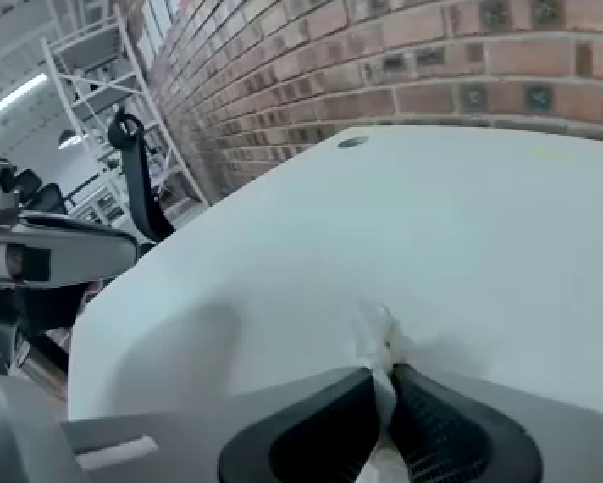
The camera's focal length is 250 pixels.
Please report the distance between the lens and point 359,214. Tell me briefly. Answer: Somewhere near 23.4 cm.
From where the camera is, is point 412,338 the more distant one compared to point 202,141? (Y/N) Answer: N
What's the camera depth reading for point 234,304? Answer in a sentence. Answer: The depth is 20.4 cm.
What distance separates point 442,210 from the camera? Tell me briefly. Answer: 19.0 cm from the camera.
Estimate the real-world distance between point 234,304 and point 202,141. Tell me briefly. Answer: About 152.7 cm, straight-line.
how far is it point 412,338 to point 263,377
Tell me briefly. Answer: Best guess: 8.8 cm.
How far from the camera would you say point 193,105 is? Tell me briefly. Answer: About 127.0 cm.
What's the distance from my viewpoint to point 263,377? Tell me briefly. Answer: 14.2 cm.
